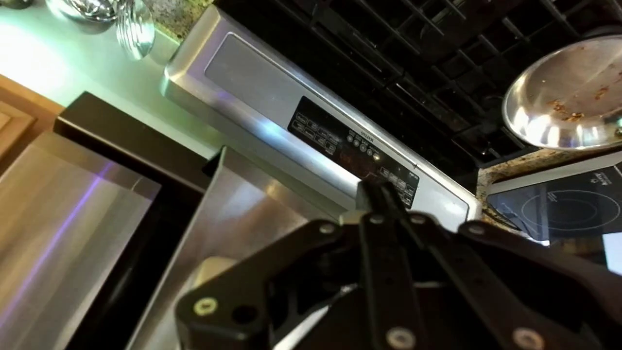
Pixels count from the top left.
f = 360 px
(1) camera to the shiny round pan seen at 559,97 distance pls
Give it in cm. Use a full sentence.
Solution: From the viewpoint of this photo, the shiny round pan seen at 559,97 is 69.9cm away.
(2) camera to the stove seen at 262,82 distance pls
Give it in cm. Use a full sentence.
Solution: From the viewpoint of this photo, the stove seen at 262,82 is 65.3cm away.
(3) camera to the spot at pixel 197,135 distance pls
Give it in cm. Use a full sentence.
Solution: From the viewpoint of this photo, the spot at pixel 197,135 is 71.1cm away.
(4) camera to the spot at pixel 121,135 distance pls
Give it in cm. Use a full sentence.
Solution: From the viewpoint of this photo, the spot at pixel 121,135 is 24.9cm away.
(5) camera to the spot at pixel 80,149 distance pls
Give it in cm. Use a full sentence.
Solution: From the viewpoint of this photo, the spot at pixel 80,149 is 22.4cm away.
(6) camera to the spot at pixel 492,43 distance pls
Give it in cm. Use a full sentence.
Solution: From the viewpoint of this photo, the spot at pixel 492,43 is 65.6cm away.
